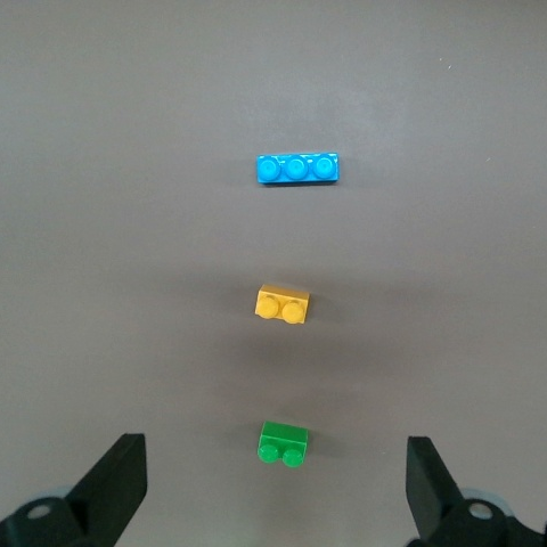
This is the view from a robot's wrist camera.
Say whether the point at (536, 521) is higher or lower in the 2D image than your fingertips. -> In the 2D image, the point at (536, 521) appears lower than the fingertips.
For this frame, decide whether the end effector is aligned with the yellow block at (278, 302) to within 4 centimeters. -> yes
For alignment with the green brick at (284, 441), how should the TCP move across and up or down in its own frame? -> The gripper should go 2.0 centimeters to the left and 18.9 centimeters down.
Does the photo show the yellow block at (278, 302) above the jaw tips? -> Yes.
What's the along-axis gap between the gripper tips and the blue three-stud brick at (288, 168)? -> About 35.0 centimeters along the axis.
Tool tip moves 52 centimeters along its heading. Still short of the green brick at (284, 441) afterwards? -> no
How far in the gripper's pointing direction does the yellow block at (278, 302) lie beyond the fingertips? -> 38.0 centimeters more.
